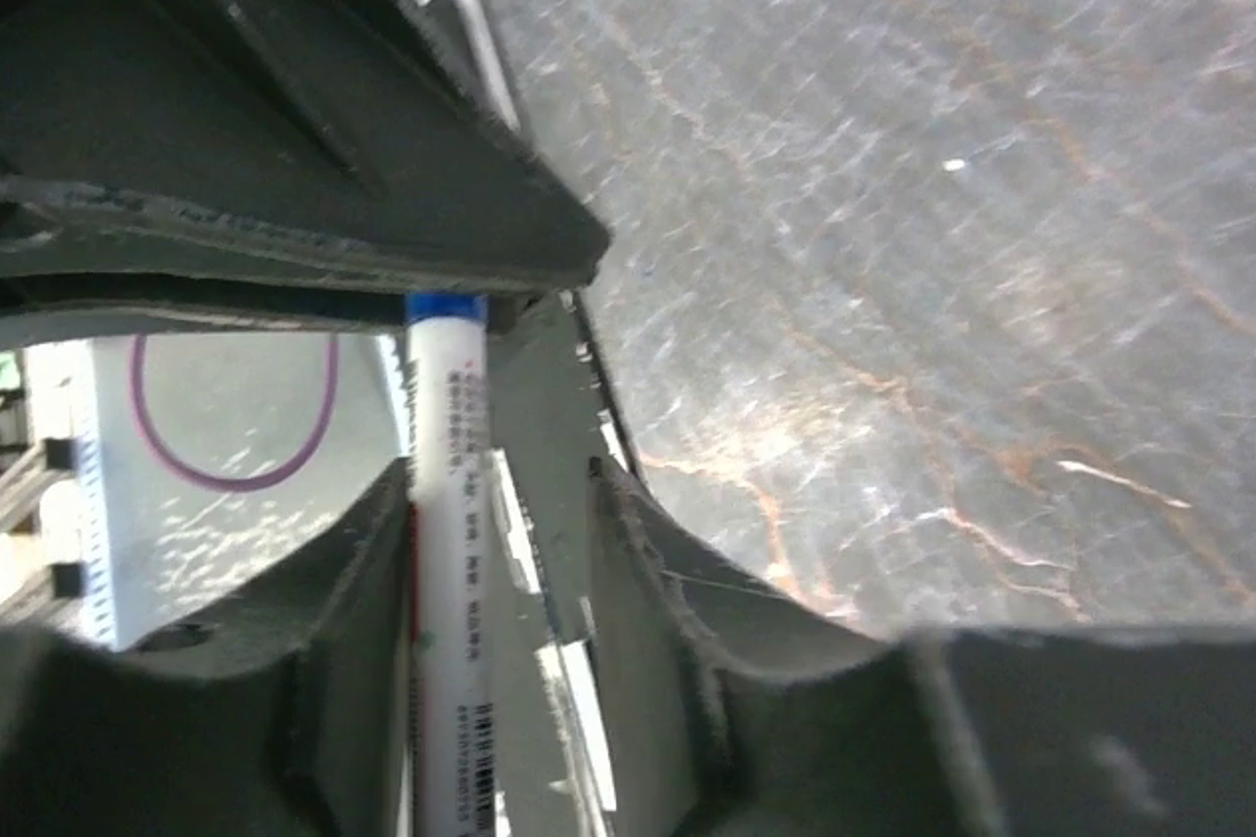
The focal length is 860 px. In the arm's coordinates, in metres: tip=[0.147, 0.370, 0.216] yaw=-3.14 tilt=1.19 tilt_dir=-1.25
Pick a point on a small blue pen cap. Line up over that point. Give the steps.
Small blue pen cap: at (424, 305)
Going straight down, the gripper lands at: (868, 510)
Error right in the image: about 0.009 m, after correcting for the viewing angle (in raw pixels, the point is left of the landing spot)
Error up in the image: about 0.021 m
Image right, in the arm's axes = (cos(yaw), sin(yaw)) = (cos(-3.14), sin(-3.14)) = (-1.000, -0.002)
Image up, in the arm's axes = (-sin(yaw), cos(yaw)) = (0.002, -1.000)
Move = error right * image right + error up * image up = 0.009 * (-1.000, -0.002) + 0.021 * (0.002, -1.000) = (-0.009, -0.021) m
Goal = tip + move = (0.147, 0.370) + (-0.009, -0.021) = (0.138, 0.349) m
Distance to move = sqrt((-0.009)^2 + (-0.021)^2) = 0.023 m
Lined up before moving (within 0.02 m)? 0.023 >= 0.02, so no
